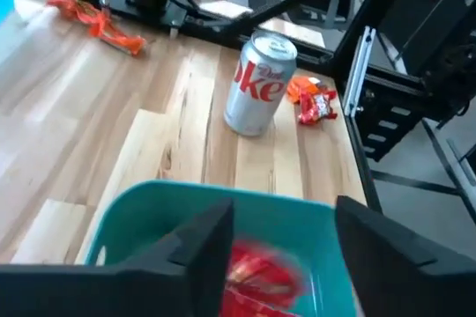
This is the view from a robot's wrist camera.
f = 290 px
### Work out how long the silver can is.
A) 19.1 centimeters
B) 13.1 centimeters
B

### Quick check: width of the silver can?
A) 6.2 centimeters
B) 21.5 centimeters
C) 11.6 centimeters
A

